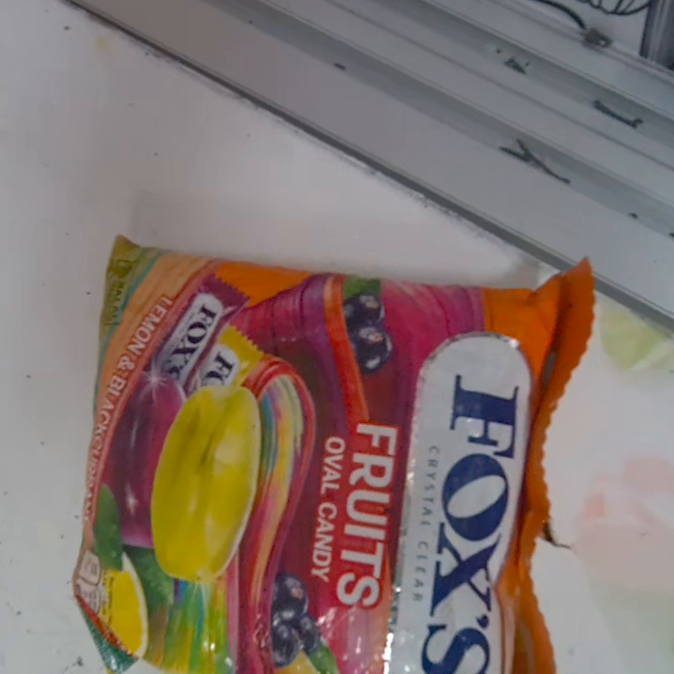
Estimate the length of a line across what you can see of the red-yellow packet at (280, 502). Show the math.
Real size ~ 13.1 cm
Endpoints: (87, 482), (540, 530)
Size in the image = sqrt((540 - 87)**2 + (530 - 482)**2) = 456 px
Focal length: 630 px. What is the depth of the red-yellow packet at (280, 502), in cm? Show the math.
Depth = focal length * real size / size in the image = 630 * 13.1 / 456 = 18.1 cm
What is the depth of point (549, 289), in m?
0.177
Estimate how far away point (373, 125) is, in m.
0.221
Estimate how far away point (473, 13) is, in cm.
24.5
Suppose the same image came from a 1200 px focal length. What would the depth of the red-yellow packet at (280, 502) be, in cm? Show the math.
Depth = focal length * real size / size in the image = 1200 * 13.1 / 456 = 34.5 cm
